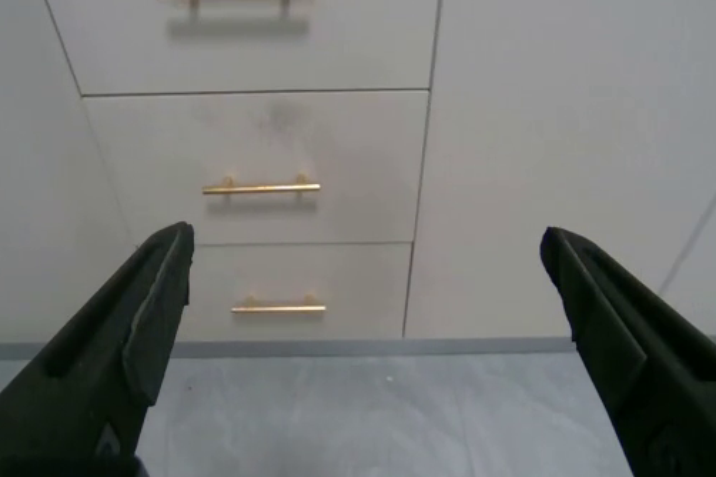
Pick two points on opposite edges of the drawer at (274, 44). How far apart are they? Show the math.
Physical size ≈ 39.1 cm
Endpoints: (64, 44), (431, 44)
Size in the image = 431 − 64 = 367 px
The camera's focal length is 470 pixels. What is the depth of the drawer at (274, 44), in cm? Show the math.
Distance = focal length × physical size ÷ size in the image = 470 × 39.1 ÷ 367 = 50.1 cm
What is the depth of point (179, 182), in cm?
60.2
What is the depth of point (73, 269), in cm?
70.4
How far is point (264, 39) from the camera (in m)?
0.495
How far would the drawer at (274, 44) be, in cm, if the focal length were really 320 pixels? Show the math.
Distance = focal length × physical size ÷ size in the image = 320 × 39.1 ÷ 367 = 34.1 cm
